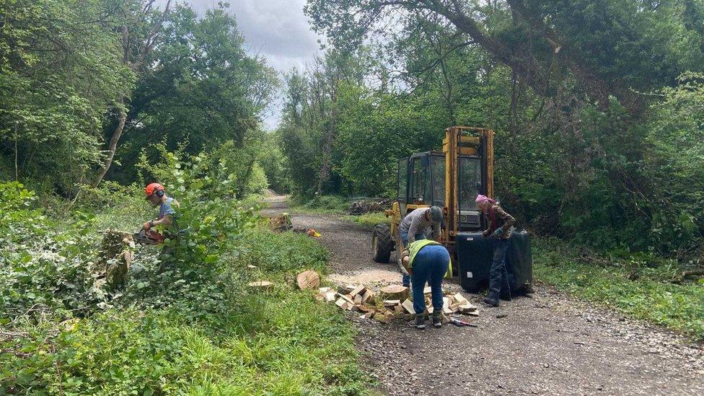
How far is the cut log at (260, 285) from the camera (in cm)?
616.4
